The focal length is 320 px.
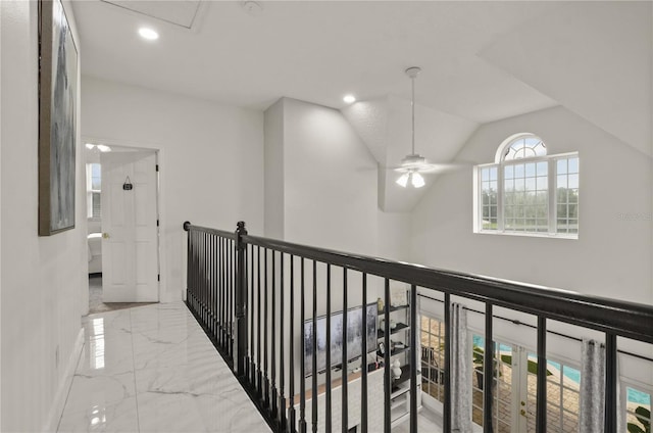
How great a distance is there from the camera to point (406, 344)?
609 cm

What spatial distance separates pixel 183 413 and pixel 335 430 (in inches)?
155

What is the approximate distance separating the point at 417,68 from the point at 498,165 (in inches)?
111

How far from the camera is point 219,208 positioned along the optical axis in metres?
4.48

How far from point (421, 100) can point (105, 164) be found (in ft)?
13.7

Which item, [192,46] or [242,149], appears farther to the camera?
[242,149]

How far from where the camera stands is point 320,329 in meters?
4.79

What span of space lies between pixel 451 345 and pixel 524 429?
5814 millimetres

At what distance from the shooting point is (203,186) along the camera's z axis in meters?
4.36

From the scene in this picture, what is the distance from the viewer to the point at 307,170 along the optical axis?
184 inches

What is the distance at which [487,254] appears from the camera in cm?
552

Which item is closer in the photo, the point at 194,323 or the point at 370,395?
the point at 194,323

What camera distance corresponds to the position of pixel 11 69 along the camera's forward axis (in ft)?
3.48

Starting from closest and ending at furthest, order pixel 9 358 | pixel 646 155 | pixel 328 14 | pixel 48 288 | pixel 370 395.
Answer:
1. pixel 9 358
2. pixel 48 288
3. pixel 328 14
4. pixel 646 155
5. pixel 370 395

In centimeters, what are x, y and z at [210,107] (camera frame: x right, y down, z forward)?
(-160, -150, 446)

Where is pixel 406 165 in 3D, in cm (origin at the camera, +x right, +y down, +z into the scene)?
(91, -57, 366)

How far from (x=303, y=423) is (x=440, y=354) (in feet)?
21.2

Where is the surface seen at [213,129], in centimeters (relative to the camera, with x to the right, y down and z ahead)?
(-156, -121, 447)

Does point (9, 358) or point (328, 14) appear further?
point (328, 14)

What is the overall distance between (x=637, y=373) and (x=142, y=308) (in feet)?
19.1

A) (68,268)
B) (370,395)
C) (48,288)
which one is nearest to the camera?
(48,288)

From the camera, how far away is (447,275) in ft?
2.46

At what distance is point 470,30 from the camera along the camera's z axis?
2.86 metres
